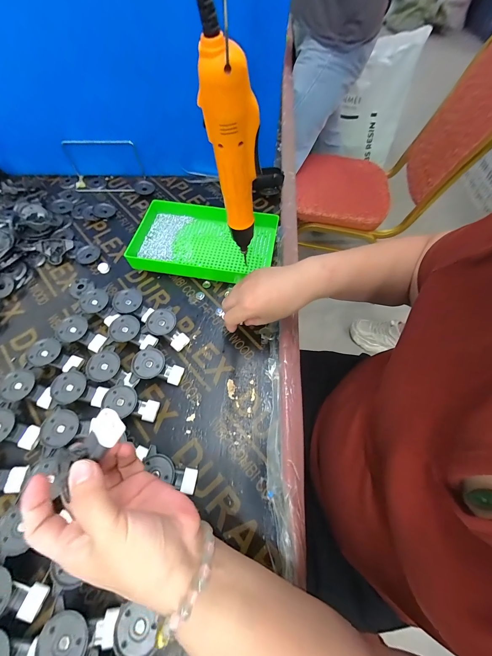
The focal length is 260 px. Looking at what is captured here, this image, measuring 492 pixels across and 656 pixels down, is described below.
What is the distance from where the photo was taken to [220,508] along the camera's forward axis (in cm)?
30.6

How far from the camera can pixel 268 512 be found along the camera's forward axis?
0.993 ft

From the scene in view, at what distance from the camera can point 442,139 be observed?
0.915 m

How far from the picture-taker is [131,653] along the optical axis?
0.231 meters

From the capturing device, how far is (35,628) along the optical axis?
9.98 inches

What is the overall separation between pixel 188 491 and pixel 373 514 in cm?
20.8

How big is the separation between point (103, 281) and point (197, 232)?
0.629 ft

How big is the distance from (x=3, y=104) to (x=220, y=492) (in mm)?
742

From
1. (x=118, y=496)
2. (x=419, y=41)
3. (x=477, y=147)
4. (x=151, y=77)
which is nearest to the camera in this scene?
(x=118, y=496)

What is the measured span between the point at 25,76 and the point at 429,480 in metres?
0.786

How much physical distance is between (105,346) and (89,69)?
1.434 ft

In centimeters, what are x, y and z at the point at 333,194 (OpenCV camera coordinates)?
(39.1, -59.4, 116.6)

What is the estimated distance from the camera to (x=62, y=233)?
0.507 metres

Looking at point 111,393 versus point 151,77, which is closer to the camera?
point 111,393

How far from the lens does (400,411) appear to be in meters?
0.264

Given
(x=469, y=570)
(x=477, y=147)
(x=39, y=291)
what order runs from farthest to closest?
(x=477, y=147)
(x=39, y=291)
(x=469, y=570)

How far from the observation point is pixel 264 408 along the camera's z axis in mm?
358

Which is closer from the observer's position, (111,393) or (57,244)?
(111,393)

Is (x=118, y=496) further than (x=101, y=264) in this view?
No

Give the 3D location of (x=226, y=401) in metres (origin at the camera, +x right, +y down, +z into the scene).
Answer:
(-0.027, 0.102, 0.362)

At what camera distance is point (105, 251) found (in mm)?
492

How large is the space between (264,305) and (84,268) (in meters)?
0.354

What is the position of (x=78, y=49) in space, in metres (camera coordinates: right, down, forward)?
(-0.247, -0.413, 0.388)
